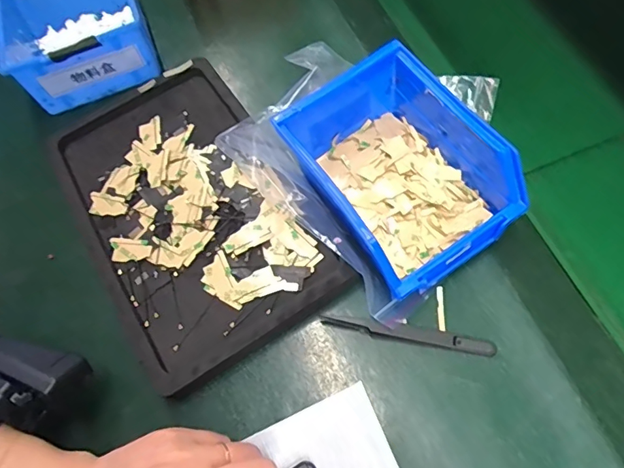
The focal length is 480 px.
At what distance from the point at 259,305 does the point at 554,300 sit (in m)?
0.200

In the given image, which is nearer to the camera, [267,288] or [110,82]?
[267,288]

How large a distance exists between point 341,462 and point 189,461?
0.307 feet

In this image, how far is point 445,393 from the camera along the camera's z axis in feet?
0.990

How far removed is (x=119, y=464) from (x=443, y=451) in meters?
0.184

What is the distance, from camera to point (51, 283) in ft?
1.246

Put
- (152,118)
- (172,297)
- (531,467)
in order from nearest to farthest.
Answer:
1. (531,467)
2. (172,297)
3. (152,118)

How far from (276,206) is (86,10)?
39.4cm

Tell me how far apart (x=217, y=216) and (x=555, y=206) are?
25.3 centimetres

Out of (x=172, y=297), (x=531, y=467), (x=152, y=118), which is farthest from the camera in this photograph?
(x=152, y=118)

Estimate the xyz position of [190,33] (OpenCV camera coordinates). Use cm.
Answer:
(-13.9, -23.0, 54.4)

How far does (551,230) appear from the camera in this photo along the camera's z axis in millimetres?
346

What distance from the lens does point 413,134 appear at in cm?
36.4

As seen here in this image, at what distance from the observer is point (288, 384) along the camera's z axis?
316mm

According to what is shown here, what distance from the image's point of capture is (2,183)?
42.6 cm

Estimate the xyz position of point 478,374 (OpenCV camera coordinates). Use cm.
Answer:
(10.6, 9.0, 30.4)

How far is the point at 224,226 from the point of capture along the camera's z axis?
0.358 m

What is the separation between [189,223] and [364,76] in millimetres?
168

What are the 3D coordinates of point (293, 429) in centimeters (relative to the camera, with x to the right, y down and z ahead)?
(-1.2, 12.2, 29.8)

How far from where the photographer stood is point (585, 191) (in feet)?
1.181

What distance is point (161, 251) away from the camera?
0.356 meters

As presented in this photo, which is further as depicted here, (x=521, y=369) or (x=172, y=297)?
(x=172, y=297)
